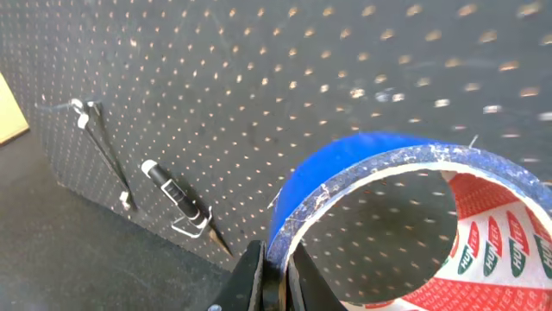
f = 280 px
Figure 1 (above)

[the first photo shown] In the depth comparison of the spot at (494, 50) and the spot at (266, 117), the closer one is the spot at (494, 50).
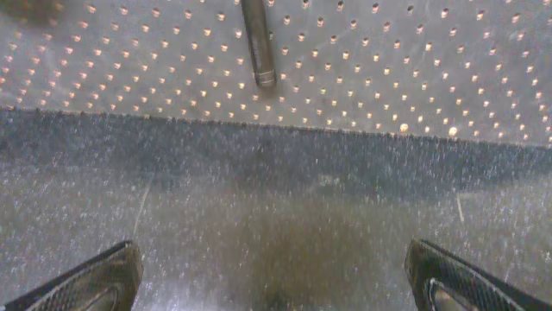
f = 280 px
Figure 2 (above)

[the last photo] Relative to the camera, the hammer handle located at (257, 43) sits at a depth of 0.228 m.
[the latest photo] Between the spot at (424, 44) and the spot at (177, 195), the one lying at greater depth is the spot at (177, 195).
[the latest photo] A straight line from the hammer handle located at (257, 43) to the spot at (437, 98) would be 0.172 m long.
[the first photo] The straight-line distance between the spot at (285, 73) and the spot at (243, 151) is 0.095 m.
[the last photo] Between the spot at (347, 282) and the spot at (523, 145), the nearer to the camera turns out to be the spot at (347, 282).
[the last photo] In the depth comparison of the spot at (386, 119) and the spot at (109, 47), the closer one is the spot at (109, 47).
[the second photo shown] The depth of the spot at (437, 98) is 0.260 m.
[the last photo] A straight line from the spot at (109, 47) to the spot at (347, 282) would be 0.288 m long.
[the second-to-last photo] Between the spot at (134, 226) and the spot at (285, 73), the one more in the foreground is the spot at (285, 73).
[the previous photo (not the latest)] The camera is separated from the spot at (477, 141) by 0.177 m.
